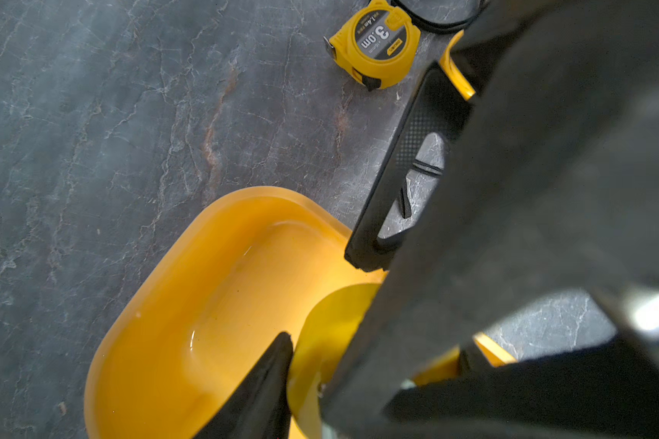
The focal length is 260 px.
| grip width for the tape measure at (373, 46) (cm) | 6.2 |
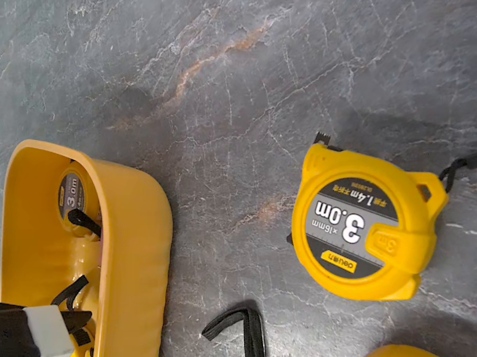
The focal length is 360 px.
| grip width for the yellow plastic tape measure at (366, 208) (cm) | 6.0 |
